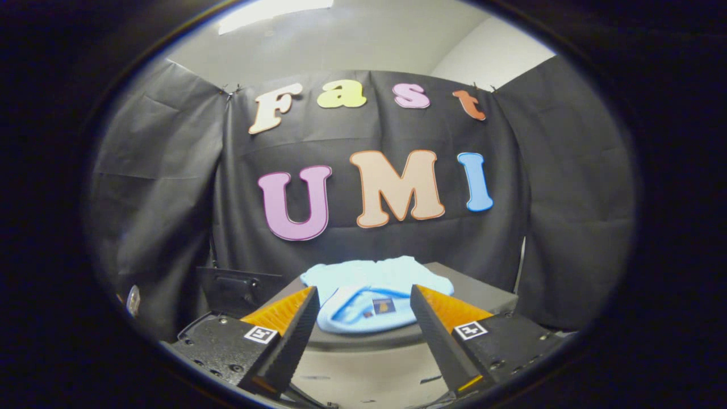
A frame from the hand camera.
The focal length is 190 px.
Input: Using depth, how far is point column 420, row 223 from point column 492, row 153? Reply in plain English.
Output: 54.2 centimeters
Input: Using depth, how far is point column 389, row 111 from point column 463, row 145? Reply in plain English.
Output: 35.5 centimeters
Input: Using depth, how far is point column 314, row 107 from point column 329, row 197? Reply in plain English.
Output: 47.4 centimeters
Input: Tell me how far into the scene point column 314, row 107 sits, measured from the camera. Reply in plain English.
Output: Roughly 66.2 centimeters.
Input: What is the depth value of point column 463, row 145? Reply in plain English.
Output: It's about 67.9 centimeters away.
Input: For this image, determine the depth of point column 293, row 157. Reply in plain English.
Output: 64.4 centimeters or so.
